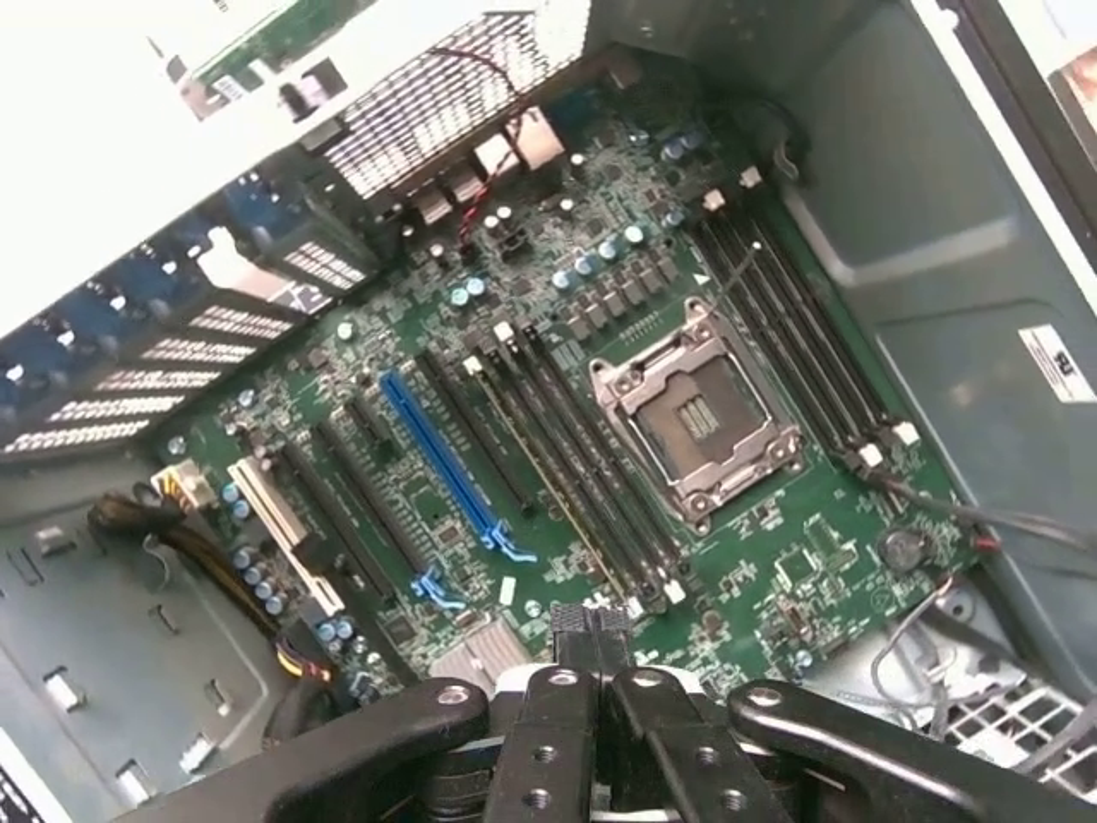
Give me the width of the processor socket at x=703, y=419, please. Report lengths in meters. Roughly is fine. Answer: 0.07 m
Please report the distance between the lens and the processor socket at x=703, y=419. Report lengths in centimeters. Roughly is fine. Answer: 33 cm
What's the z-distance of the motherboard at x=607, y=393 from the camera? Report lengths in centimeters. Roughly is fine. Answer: 33 cm
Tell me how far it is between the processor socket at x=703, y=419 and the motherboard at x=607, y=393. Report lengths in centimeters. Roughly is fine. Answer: 5 cm
